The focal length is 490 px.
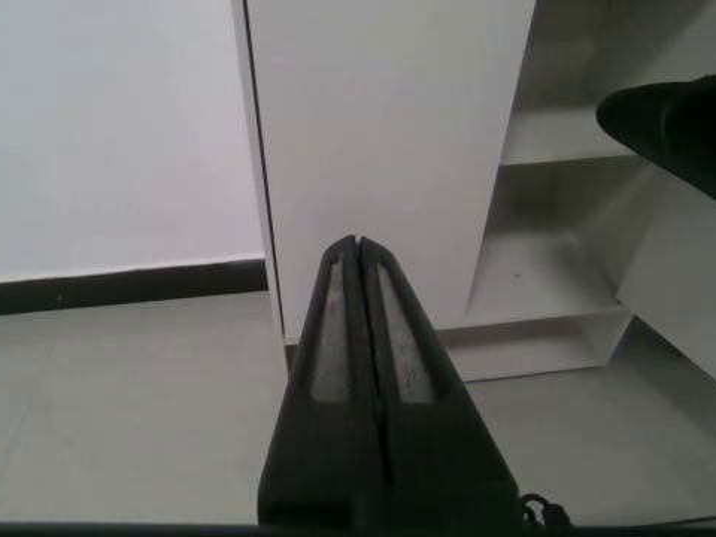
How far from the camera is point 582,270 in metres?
0.661

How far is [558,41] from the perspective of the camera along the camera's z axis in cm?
63.8

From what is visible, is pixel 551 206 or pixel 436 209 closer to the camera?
pixel 436 209

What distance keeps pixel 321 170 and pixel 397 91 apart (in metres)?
0.092

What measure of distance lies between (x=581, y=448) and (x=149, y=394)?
57.0cm

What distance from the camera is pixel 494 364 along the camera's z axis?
706 millimetres

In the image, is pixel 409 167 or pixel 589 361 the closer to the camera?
pixel 409 167

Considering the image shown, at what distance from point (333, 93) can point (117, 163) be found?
0.387 metres

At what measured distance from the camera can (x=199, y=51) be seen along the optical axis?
1.871 ft

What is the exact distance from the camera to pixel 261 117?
391 millimetres

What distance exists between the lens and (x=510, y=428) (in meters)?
0.641

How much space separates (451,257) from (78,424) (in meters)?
0.522

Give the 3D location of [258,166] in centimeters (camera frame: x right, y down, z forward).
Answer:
(-8.8, -8.9, 41.5)

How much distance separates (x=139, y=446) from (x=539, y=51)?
28.53 inches

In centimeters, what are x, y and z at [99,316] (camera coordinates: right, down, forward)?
(-41.0, 7.7, 72.6)

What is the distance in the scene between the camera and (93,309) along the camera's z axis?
73.7 cm

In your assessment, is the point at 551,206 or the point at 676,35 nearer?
the point at 676,35

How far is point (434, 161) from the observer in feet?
1.485

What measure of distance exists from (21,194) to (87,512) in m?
0.426

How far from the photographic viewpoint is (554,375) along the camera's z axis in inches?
28.00

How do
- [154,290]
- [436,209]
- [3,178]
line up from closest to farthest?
[436,209] → [3,178] → [154,290]

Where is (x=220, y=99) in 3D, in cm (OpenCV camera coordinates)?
(-17.9, -21.7, 60.8)

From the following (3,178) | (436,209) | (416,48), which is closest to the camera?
(416,48)
